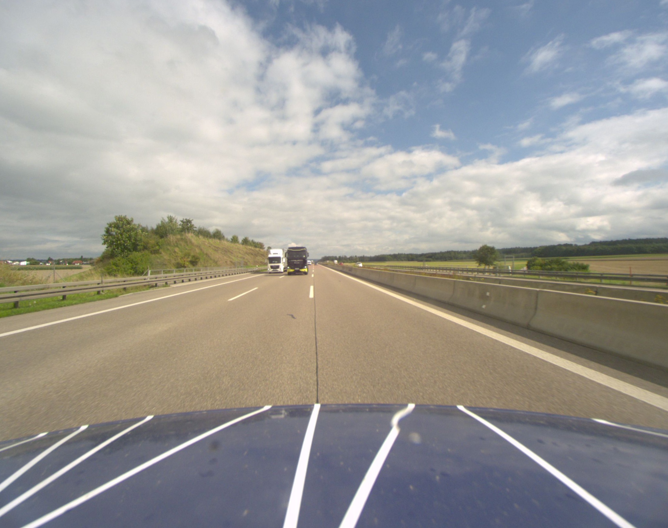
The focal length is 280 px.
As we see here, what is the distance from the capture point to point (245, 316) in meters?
8.75

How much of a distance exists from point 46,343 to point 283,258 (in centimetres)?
3887

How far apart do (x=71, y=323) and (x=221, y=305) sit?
4.73m

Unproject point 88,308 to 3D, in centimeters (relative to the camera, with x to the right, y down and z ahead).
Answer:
(-1035, 189, 1114)

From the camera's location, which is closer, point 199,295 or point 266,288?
point 199,295

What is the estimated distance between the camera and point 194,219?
213ft

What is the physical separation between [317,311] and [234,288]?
10.9 meters

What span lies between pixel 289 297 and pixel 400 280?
19.8ft

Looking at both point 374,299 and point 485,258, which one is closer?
point 374,299

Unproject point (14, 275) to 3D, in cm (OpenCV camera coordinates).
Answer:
(-1819, 68, 1481)

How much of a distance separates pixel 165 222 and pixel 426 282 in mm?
58032

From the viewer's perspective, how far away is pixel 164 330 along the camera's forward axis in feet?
23.1

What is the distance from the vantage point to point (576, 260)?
180 feet

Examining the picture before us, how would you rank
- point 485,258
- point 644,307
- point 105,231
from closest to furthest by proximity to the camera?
point 644,307 < point 105,231 < point 485,258

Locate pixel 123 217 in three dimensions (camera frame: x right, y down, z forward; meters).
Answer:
(-33.51, -7.29, 42.38)

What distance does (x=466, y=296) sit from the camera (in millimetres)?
8749

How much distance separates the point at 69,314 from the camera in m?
9.93

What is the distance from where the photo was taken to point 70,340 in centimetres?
621

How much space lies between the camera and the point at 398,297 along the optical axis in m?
12.3

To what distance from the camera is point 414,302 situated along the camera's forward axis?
10998 millimetres

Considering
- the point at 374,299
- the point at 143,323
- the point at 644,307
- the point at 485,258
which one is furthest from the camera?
the point at 485,258

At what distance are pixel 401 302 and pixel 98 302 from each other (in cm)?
1404

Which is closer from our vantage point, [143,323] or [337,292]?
[143,323]
